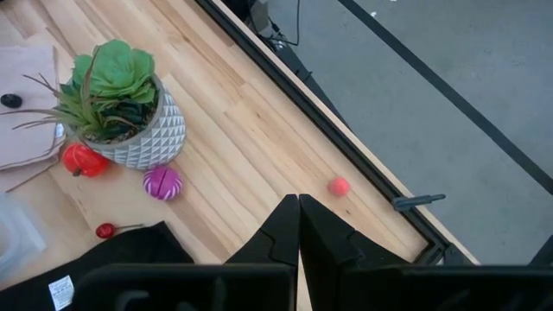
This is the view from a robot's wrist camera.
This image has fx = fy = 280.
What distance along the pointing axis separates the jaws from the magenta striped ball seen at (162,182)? Ignoring sideways offset, the magenta striped ball seen at (162,182) is ahead of the fingertips along the tool axis by 279 millimetres.
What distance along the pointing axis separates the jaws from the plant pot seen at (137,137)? Ignoring sideways offset, the plant pot seen at (137,137) is ahead of the fingertips along the tool axis by 236 millimetres.
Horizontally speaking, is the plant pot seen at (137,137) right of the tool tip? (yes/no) No.
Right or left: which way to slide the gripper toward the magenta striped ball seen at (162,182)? Measured against the claw, the magenta striped ball seen at (162,182) lies left.
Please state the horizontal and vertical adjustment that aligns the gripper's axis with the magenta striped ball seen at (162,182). The in-plane displacement from the gripper axis to the magenta striped ball seen at (162,182) amounts to 175 millimetres left and 122 millimetres down.
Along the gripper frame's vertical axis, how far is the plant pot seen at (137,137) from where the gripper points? The gripper's vertical error to the plant pot seen at (137,137), expressed in its own frame, is 41 millimetres down.
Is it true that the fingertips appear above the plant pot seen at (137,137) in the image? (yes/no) No.
